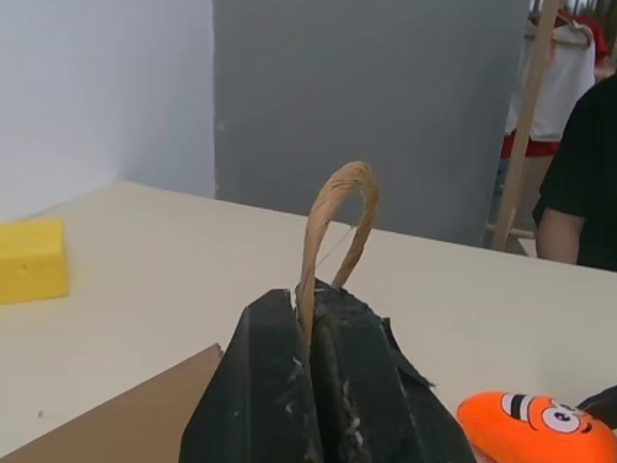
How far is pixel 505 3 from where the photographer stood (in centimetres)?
90.7

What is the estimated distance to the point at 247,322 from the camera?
0.075 m

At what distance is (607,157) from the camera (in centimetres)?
100.7

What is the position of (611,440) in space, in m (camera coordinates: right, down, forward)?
(0.176, 0.122, 0.342)

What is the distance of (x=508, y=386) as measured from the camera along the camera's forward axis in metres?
0.430

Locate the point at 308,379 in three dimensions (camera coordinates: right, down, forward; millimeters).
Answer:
(0, 17, 66)

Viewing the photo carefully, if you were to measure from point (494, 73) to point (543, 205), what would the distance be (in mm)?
283

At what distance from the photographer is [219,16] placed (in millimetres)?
980

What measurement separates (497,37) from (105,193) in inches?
24.97

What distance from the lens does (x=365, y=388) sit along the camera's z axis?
0.214 ft

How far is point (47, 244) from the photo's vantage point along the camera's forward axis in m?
0.526

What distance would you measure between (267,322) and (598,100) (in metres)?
1.098

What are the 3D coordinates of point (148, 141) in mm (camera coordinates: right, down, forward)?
(-248, -139, 884)

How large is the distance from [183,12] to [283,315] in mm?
920

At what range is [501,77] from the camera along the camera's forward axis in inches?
36.92

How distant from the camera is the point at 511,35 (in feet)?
3.016
